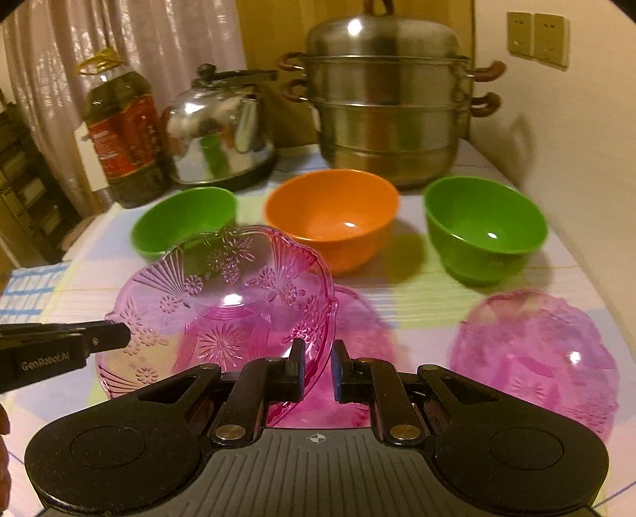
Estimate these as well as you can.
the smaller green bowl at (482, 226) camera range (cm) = 33.7
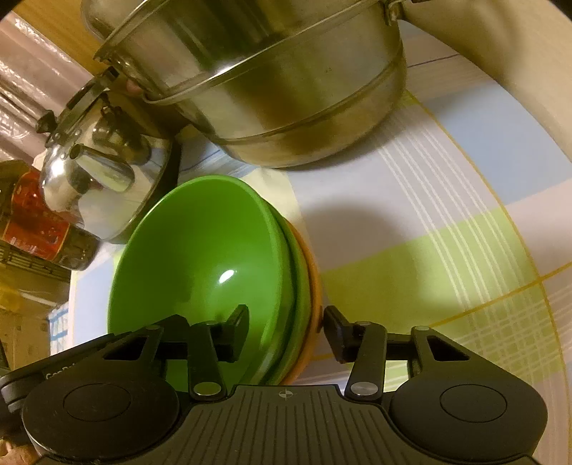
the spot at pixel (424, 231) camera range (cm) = 19.9
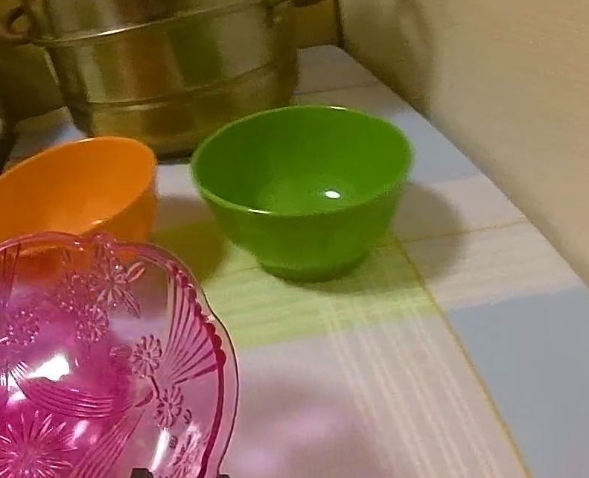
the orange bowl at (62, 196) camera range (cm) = 43.1
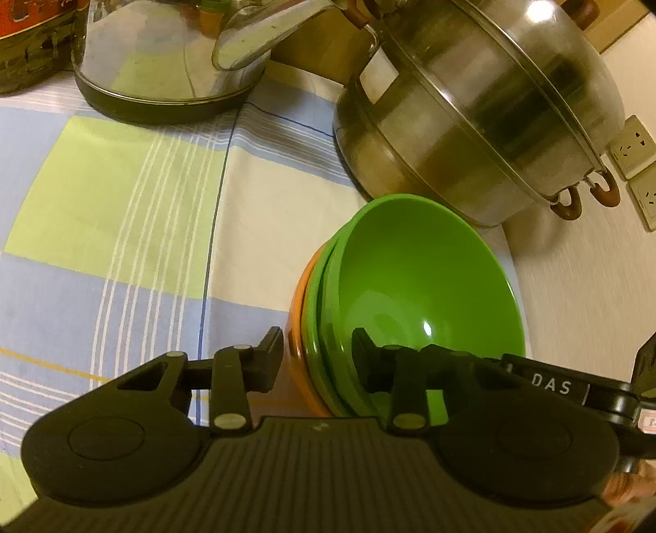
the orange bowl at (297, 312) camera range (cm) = 14.1
